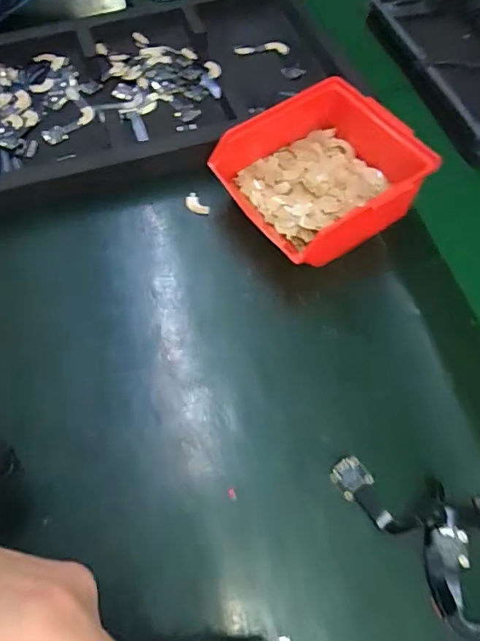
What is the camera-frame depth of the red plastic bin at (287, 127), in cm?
39.7
